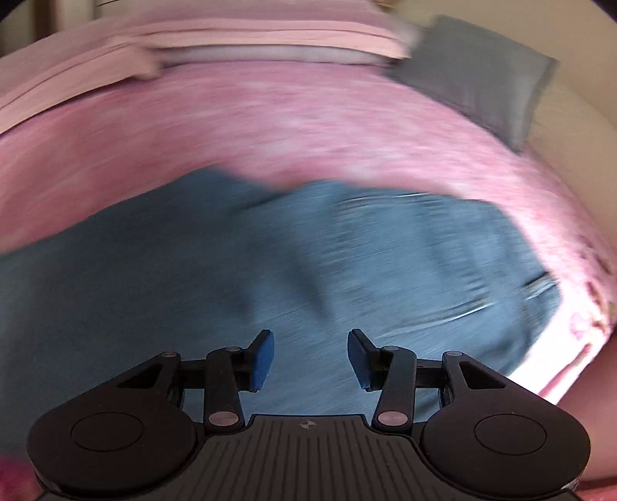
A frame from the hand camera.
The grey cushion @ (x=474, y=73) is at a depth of 52 centimeters.
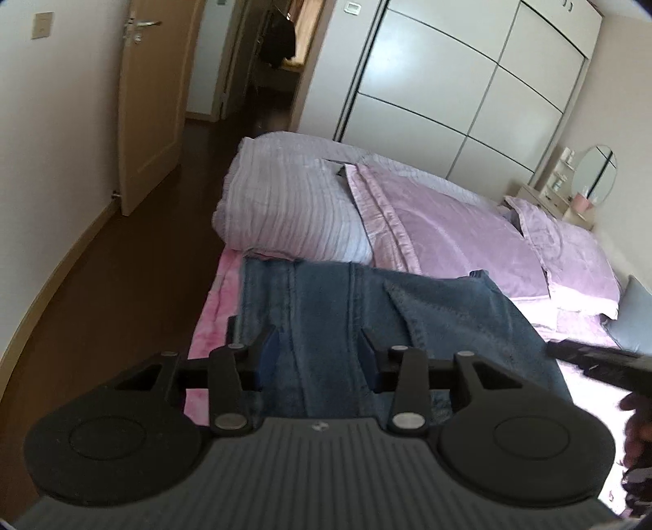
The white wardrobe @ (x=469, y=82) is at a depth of 165 centimeters.
